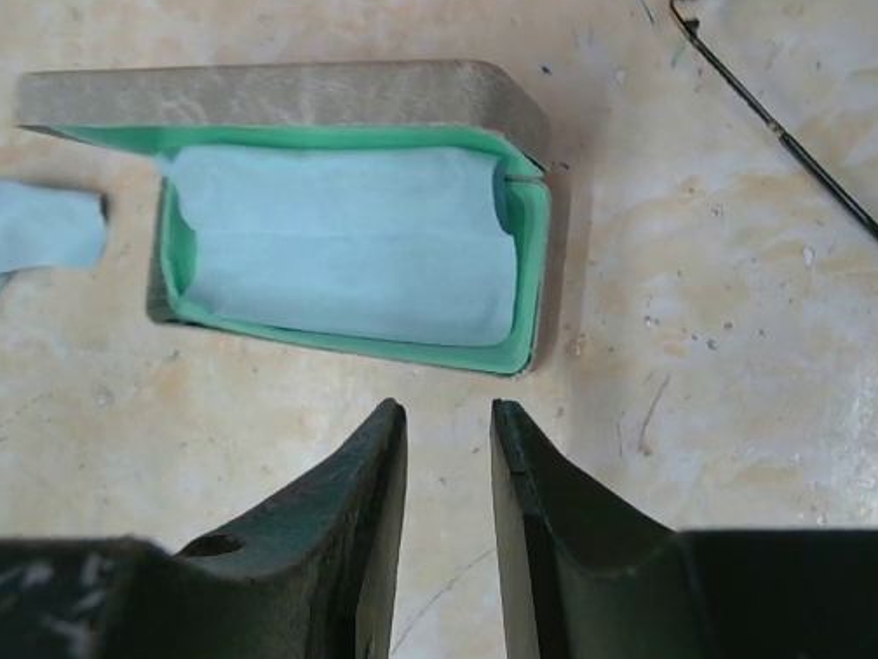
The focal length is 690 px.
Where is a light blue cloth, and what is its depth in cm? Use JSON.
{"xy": [385, 244], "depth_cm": 25.1}
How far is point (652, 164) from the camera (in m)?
0.225
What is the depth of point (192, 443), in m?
0.286
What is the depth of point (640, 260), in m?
0.226
